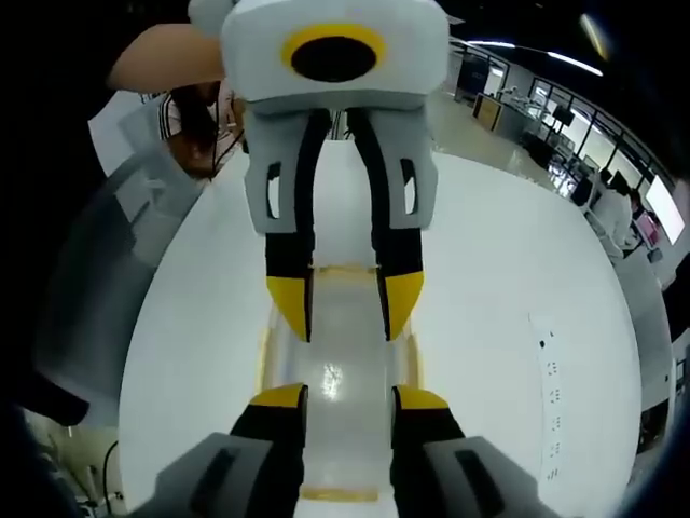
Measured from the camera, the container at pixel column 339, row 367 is 22 cm away.
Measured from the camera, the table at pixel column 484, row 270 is 29 cm away.
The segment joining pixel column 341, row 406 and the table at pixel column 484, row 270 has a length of 27 cm.
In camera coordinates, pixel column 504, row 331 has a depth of 24 cm.
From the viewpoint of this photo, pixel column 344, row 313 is 25 cm away.
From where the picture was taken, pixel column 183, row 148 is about 61 cm away.
